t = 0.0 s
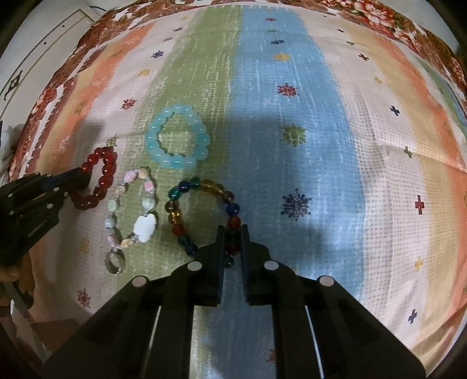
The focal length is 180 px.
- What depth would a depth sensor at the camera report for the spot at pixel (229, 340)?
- Roughly 3.8 inches
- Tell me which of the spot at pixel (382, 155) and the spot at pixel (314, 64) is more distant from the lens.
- The spot at pixel (314, 64)
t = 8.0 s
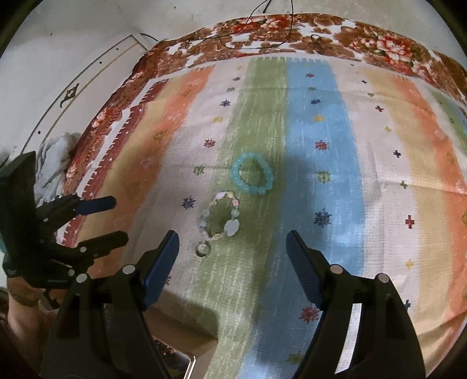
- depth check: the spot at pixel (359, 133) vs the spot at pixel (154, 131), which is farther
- The spot at pixel (154, 131)
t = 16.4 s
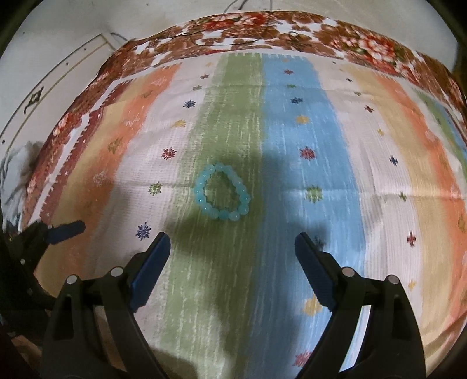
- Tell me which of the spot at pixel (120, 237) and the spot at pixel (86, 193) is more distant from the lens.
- The spot at pixel (86, 193)
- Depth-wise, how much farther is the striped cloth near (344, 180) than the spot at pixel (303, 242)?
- Roughly 3.2 inches
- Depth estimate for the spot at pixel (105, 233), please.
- Roughly 7.7 inches
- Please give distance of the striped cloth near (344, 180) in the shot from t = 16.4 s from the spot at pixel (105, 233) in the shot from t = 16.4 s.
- Roughly 12.4 inches
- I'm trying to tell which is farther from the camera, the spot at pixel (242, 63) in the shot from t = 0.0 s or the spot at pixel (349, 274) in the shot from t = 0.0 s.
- The spot at pixel (242, 63) in the shot from t = 0.0 s
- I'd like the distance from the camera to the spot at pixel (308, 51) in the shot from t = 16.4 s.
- Roughly 14.9 inches
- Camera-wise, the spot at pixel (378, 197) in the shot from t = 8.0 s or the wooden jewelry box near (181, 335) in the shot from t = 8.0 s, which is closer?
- The wooden jewelry box near (181, 335) in the shot from t = 8.0 s
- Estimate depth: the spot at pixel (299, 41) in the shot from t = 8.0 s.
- Roughly 18.0 inches
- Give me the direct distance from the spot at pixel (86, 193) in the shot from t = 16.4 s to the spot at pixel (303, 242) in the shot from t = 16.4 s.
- Roughly 12.9 inches
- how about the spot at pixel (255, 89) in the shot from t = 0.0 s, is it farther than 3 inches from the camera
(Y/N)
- Y
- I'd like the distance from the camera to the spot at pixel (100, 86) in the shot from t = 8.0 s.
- Roughly 24.4 inches
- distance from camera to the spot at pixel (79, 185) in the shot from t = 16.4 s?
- Roughly 9.8 inches
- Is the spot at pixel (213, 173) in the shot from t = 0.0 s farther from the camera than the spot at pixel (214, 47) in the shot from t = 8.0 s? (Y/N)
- N
